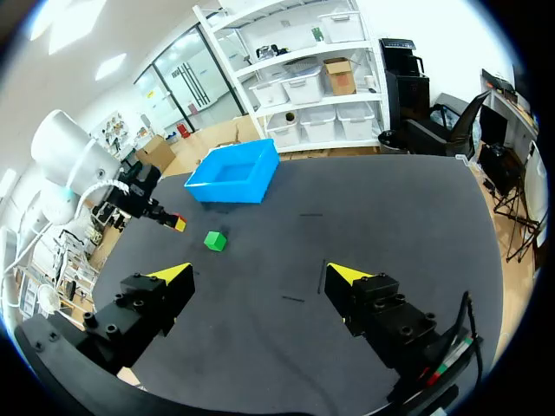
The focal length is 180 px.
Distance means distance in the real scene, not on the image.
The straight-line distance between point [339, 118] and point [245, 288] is 139.7cm.
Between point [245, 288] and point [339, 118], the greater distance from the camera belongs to point [339, 118].
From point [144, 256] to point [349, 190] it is 58.1cm.
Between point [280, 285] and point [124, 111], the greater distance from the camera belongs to point [124, 111].
